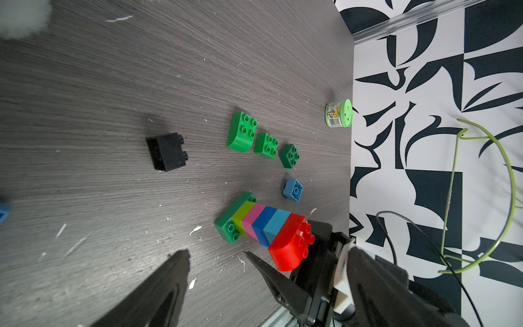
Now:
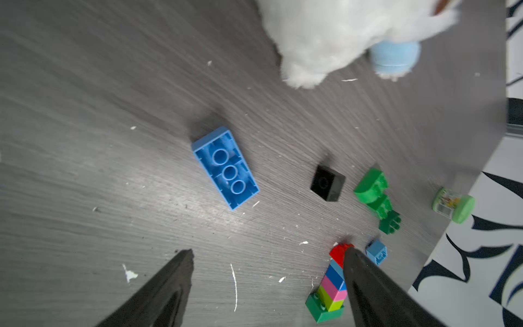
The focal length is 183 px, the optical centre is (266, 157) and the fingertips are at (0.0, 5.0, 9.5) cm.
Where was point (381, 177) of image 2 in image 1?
[243, 117]
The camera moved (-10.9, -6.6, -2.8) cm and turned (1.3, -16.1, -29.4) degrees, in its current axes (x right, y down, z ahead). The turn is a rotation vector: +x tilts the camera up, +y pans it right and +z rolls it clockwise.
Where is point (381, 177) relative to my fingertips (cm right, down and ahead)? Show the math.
Match in image 1: (243, 117)
Lens distortion: small
Corrected for the turn = (243, 117) rotated by (-1.3, 16.1, 29.4) degrees = (315, 127)
Parallax in x = 315 − 381 = -66 px
Pixels from centre = 315 − 266 = 49 px
Depth = (focal length × move right − pixels from centre × move ahead) ÷ parallax = (183 × (-10.9) − 49 × (-2.8)) ÷ (-66) = (-1994.7 − (-137.2)) ÷ (-66) = -1857.5 ÷ (-66) = 28.1 cm
Right of the camera ≈ 17.7 cm
Down from the camera ≈ 2.9 cm
From the fingertips = (right, down, depth) − fingertips = (17.7, 2.9, 28.1) − (0.0, 5.0, 9.5) = (17.7, -2.1, 18.6) cm
Between the fingers? no
